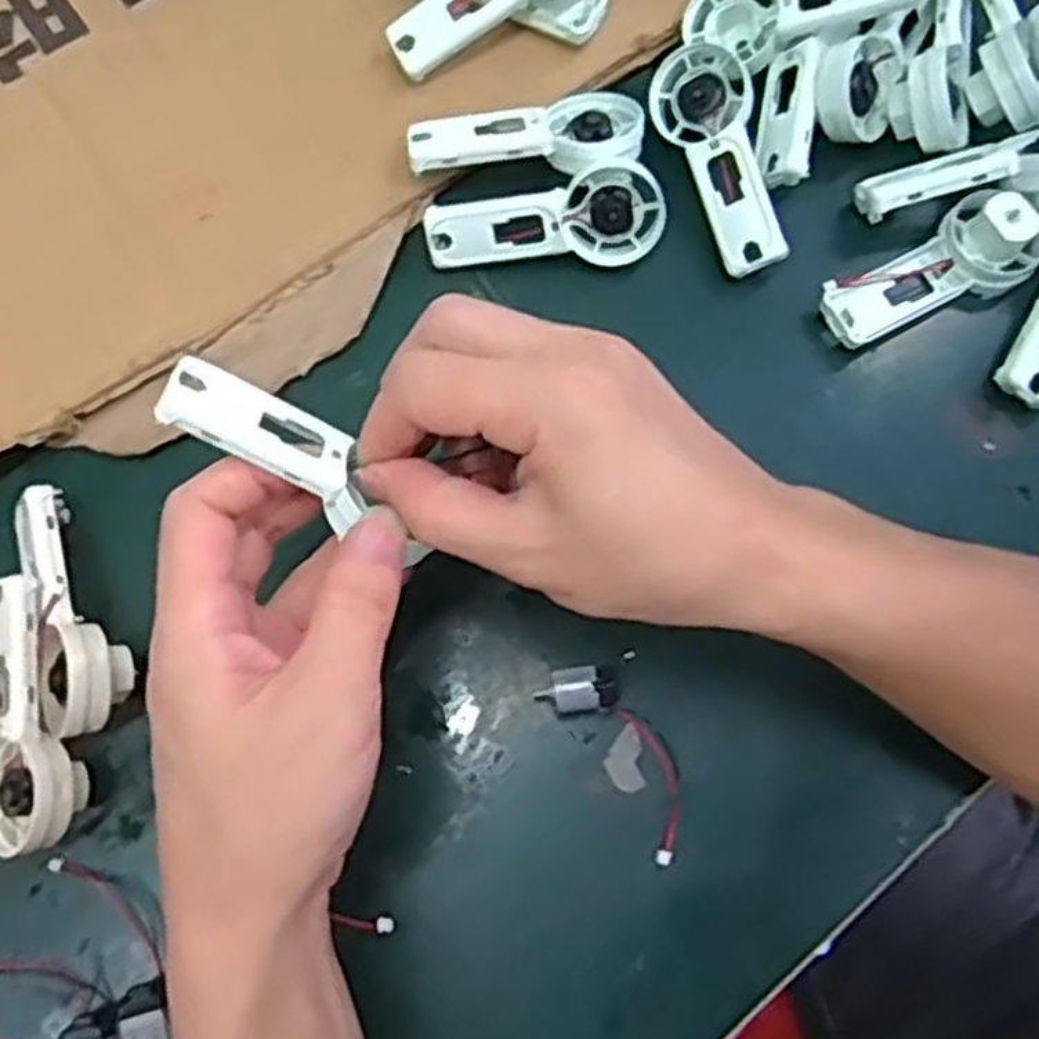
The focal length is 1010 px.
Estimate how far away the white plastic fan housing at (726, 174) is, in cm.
40.9
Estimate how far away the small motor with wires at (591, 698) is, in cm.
35.9
